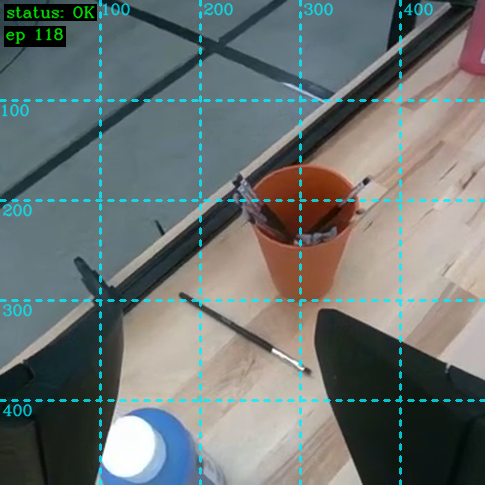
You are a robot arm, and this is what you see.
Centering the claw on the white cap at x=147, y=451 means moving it 1 inch to the left and 4 inches down.
